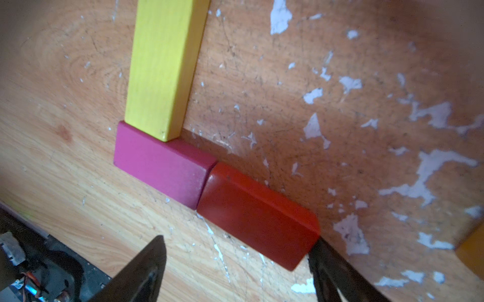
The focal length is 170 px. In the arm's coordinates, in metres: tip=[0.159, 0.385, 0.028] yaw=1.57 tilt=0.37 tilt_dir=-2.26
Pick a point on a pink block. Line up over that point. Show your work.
Pink block: at (172, 166)
Spot straight below the gripper: (237, 244)
Offset right in the picture ≈ -0.037 m
Offset up in the picture ≈ 0.040 m
Picture right, in the arm's axes = (cos(yaw), sin(yaw)) = (cos(1.57), sin(1.57)) = (0.001, 1.000)
Picture up, in the arm's axes = (-sin(yaw), cos(yaw)) = (-1.000, 0.001)
Move = offset right × picture right + offset up × picture up = -0.037 × (0.001, 1.000) + 0.040 × (-1.000, 0.001) = (-0.040, -0.037) m
Target = tip + move = (0.159, 0.385) + (-0.040, -0.037) = (0.119, 0.348) m
Distance to move = √((-0.040)² + (-0.037)²) = 0.054 m
Lined up before the move (within 0.02 m)? 0.054 ≥ 0.02, so no
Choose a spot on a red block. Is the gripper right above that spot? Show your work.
Red block: at (278, 227)
Spot straight below the gripper: (237, 244)
Offset right in the picture ≈ 0.022 m
Offset up in the picture ≈ 0.016 m
Picture right, in the arm's axes = (cos(yaw), sin(yaw)) = (cos(1.57), sin(1.57)) = (0.001, 1.000)
Picture up, in the arm's axes = (-sin(yaw), cos(yaw)) = (-1.000, 0.001)
Move = offset right × picture right + offset up × picture up = 0.022 × (0.001, 1.000) + 0.016 × (-1.000, 0.001) = (-0.016, 0.022) m
Target = tip + move = (0.159, 0.385) + (-0.016, 0.022) = (0.143, 0.407) m
Distance to move = √((-0.016)² + 0.022²) = 0.027 m
Lined up (within 0.02 m)? 0.027 ≥ 0.02, so no
